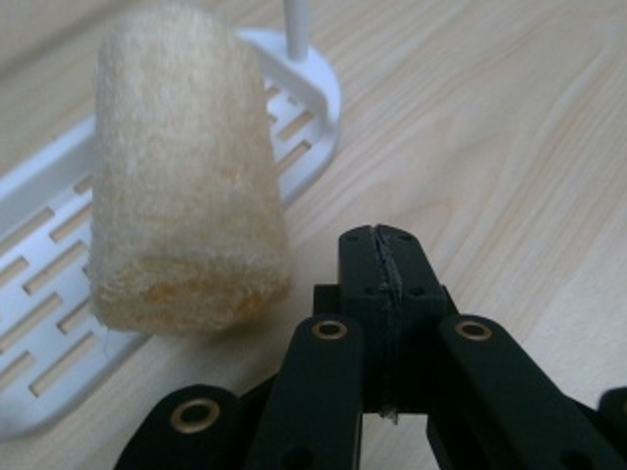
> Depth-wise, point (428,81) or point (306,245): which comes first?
Checking point (428,81) against point (306,245), the one with less depth is point (306,245).
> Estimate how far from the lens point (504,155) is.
Relative to the camera, point (504,155) sits at a depth of 0.161 m.
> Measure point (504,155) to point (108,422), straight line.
The 3D distance between point (504,155) and point (108,422) comes to 0.162 m.
